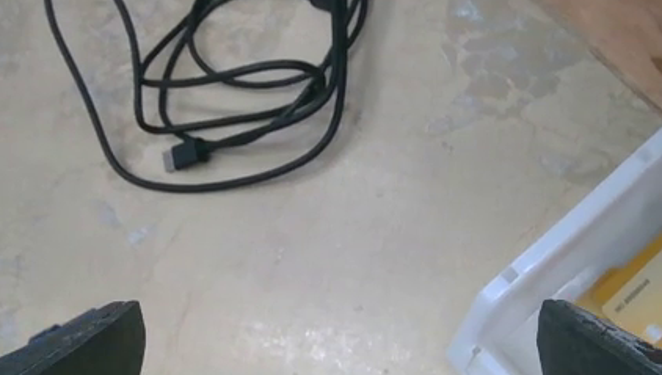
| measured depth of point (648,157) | 33 cm |
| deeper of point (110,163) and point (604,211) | point (110,163) |
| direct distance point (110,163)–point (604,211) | 39 cm |
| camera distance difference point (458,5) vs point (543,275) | 14 cm |
